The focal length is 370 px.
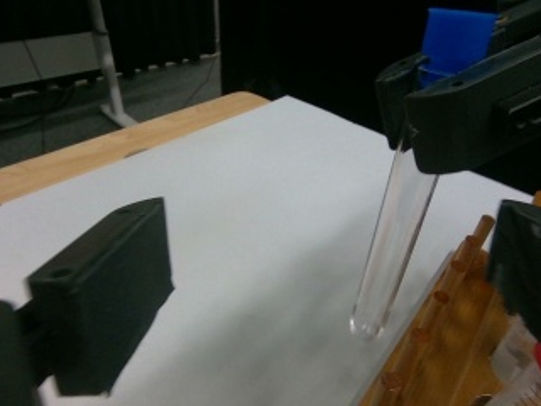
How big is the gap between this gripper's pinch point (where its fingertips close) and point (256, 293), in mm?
181

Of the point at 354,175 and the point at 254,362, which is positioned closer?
the point at 254,362

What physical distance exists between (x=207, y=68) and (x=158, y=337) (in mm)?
2398

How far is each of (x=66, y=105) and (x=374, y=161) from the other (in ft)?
6.140

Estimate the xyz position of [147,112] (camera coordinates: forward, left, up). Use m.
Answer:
(1.874, 0.608, 0.451)

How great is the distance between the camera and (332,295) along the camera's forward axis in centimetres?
28.3

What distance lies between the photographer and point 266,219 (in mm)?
350

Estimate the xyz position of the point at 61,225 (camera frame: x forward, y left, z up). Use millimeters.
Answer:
(327, 179, -20)

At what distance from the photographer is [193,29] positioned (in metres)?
2.346

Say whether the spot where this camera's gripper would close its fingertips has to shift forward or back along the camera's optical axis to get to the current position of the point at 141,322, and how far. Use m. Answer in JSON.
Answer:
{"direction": "back", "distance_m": 0.034}

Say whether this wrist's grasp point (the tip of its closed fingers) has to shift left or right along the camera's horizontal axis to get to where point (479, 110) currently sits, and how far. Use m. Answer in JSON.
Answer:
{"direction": "right", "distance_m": 0.033}

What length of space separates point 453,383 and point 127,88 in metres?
2.193

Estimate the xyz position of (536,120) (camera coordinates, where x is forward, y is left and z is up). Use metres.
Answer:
(0.087, -0.067, 0.020)

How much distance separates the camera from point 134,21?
2.060 m

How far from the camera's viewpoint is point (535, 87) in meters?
0.088

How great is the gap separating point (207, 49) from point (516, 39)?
2.629 meters

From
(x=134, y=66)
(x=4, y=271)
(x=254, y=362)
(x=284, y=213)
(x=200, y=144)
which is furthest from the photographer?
(x=134, y=66)

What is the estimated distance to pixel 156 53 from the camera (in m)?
2.249

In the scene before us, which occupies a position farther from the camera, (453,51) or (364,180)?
(364,180)

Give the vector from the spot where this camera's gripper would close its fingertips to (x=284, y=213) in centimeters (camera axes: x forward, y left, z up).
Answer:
(24.5, 0.3, -0.3)

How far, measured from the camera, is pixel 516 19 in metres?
0.116

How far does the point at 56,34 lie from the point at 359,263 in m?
1.986

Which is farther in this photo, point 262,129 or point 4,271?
point 262,129

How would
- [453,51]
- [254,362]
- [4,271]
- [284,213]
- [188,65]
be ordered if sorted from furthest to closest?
[188,65], [284,213], [4,271], [254,362], [453,51]

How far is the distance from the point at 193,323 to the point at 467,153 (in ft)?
0.722

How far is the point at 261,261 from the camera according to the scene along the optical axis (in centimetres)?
30.7

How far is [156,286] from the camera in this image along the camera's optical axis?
0.281ft
